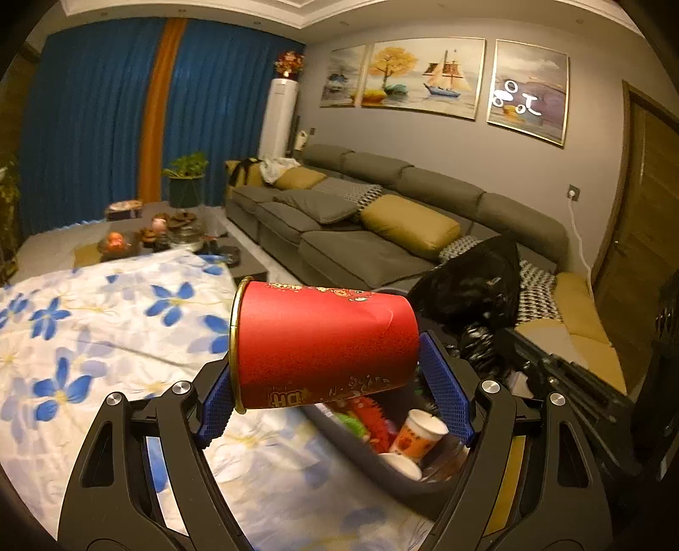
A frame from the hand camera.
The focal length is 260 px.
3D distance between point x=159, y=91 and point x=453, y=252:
3.20 m.
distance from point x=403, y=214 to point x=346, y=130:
1.42 m.
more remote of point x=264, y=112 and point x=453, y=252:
Point x=264, y=112.
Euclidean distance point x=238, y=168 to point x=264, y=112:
1.12 m.
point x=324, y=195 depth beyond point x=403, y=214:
0.28 m.
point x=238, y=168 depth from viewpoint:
2.34 m.
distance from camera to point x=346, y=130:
2.43 m.
